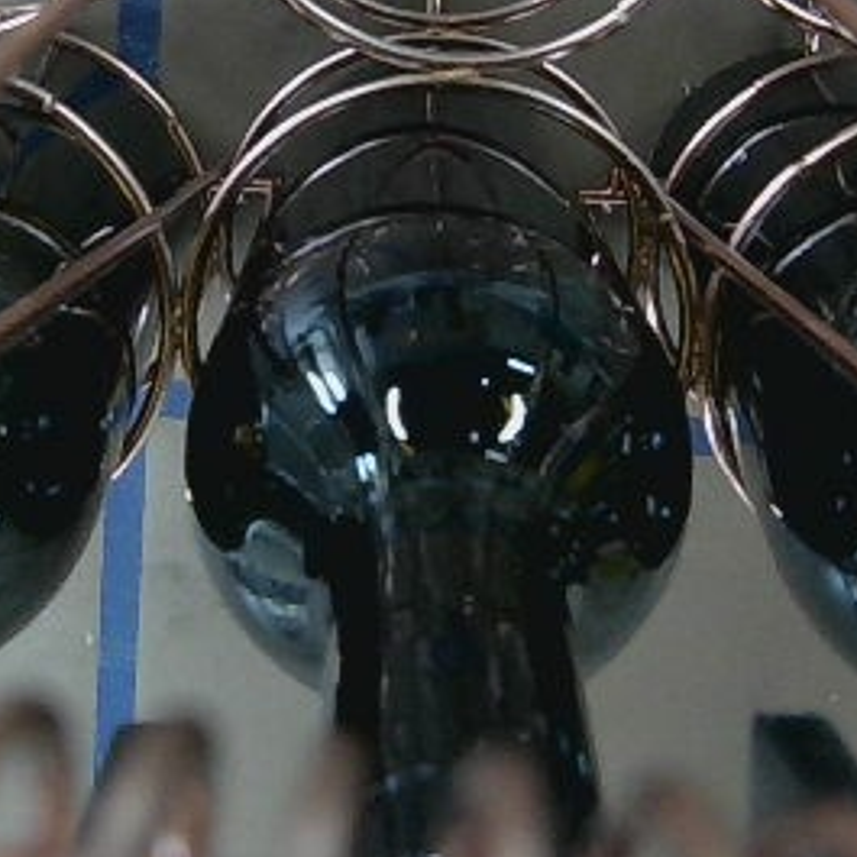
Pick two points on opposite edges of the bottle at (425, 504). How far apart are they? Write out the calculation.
Physical size ≈ 6.8 cm
Edges: (229, 600), (677, 381)
Size in the image = √((677 − 229)² + (600 − 381)²) = 499 px
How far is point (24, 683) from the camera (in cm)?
39.1
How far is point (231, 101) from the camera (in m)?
0.35
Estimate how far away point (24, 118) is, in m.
0.24
